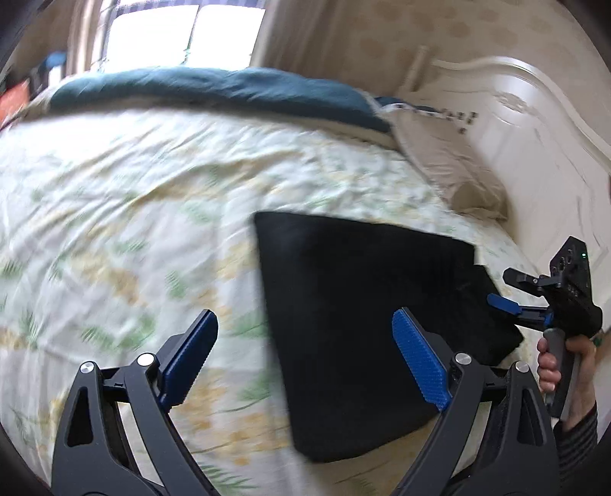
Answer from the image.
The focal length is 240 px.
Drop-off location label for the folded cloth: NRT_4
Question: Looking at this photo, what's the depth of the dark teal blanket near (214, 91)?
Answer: 54.2 cm

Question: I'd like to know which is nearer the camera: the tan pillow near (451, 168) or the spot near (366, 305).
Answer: the spot near (366, 305)

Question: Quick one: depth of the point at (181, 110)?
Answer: 52.3 cm

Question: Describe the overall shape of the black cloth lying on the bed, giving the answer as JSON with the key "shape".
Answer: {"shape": "roughly rectangular"}

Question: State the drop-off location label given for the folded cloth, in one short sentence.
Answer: The drop-off location label is NRT_4.

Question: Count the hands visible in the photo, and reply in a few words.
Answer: One hand

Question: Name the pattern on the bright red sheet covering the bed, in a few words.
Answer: The sheet is white, with leaves and flowers

